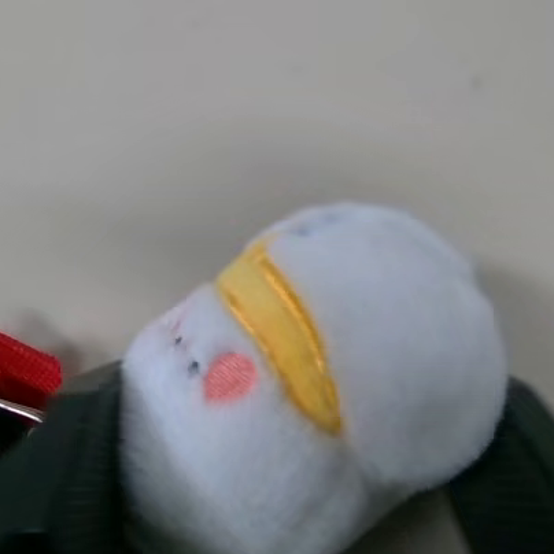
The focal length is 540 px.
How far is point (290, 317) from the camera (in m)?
0.071
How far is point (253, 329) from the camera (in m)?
0.074
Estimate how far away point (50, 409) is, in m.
0.078
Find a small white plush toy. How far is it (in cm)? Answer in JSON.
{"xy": [320, 391], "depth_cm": 6.8}
